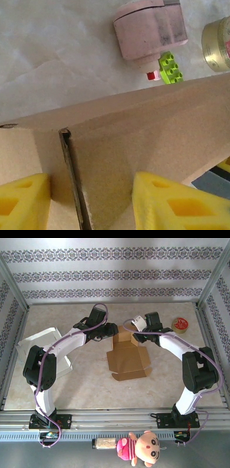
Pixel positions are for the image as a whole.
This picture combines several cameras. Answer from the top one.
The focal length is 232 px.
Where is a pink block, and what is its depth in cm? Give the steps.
Position in the image: (149, 27)
Endpoints: (144, 0), (158, 68)
Apparent size = √((158 - 144)² + (68 - 0)²) = 69 px
True size ≈ 8.1 cm
Depth = focal length × true size / apparent size = 232 × 8.1 / 69 = 27.2 cm
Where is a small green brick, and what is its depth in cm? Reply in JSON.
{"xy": [170, 68], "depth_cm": 33.8}
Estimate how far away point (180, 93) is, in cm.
11.9
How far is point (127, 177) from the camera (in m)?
0.091
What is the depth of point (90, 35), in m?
0.277
